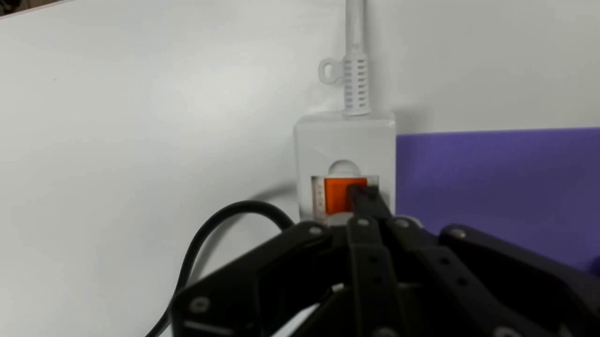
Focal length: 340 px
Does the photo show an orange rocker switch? Yep.
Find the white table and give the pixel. x=141, y=93
